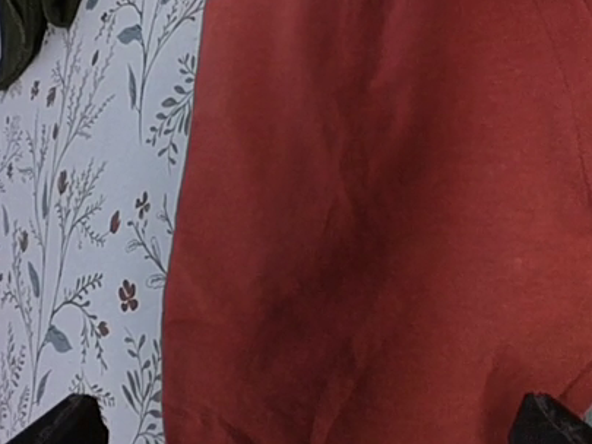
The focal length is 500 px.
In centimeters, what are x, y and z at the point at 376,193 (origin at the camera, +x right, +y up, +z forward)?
(2.3, 0.8, 14.4)

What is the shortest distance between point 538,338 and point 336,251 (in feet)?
0.214

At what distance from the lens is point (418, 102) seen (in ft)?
0.448

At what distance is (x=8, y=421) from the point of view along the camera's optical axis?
34.6 centimetres

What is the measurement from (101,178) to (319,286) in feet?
0.520

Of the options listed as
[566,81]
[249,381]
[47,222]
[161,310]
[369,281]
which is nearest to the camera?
[566,81]

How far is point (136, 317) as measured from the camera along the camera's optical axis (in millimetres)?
228

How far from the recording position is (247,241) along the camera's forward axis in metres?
0.174

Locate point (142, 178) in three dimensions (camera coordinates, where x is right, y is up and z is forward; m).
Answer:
(-0.074, 0.020, 0.232)

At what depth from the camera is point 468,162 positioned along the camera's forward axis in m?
0.128

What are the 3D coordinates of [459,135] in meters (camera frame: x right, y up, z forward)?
(0.045, 0.023, 0.130)

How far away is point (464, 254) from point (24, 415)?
346 millimetres

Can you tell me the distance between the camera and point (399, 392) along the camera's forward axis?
0.448ft

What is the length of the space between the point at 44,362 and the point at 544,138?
0.316 meters

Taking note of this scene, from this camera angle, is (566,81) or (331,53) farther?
(331,53)

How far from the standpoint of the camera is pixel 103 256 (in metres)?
0.251

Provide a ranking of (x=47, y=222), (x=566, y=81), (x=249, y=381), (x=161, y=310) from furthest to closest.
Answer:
(x=47, y=222) → (x=161, y=310) → (x=249, y=381) → (x=566, y=81)

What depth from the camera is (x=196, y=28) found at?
216 millimetres

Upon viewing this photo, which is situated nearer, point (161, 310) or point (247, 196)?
point (247, 196)

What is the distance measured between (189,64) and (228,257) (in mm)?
96

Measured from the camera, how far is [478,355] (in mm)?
123

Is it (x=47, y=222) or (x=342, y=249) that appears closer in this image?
(x=342, y=249)

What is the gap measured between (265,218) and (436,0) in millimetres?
90
